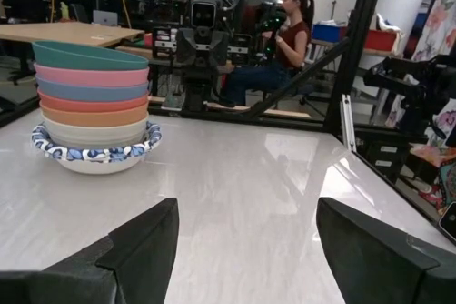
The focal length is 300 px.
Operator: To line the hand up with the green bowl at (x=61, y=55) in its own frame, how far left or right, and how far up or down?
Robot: left 21.4 centimetres, up 5.6 centimetres
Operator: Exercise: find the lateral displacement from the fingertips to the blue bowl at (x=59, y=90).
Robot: left 22.6 centimetres
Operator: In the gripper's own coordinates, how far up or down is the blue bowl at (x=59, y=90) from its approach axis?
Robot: up 1.1 centimetres
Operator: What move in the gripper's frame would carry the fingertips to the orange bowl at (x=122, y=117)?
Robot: left 15.4 centimetres, down 3.0 centimetres, forward 32.4 centimetres
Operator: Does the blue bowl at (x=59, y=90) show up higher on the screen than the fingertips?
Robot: yes
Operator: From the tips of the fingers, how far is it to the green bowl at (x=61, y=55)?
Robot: about 36.9 centimetres
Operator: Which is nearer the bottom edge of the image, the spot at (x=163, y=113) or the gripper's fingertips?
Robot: the gripper's fingertips
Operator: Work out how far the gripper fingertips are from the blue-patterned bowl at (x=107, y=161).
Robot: about 36.2 centimetres
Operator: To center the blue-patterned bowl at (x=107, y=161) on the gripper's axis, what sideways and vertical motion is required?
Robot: left 17.6 centimetres, down 9.0 centimetres
